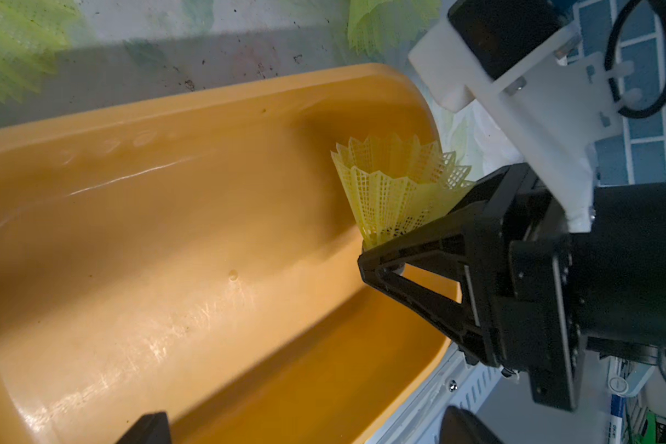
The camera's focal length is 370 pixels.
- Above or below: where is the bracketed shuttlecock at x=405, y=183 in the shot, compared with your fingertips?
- above
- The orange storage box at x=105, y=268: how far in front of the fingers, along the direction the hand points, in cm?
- 7.6cm
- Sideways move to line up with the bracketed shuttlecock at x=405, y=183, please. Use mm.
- right by 54mm
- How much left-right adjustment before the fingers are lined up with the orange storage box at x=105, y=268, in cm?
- left by 9.1cm
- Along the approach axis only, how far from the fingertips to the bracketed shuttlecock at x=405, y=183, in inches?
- 4.8in
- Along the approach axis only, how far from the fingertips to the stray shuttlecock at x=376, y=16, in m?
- 0.199m
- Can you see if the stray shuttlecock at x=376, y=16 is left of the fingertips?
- no
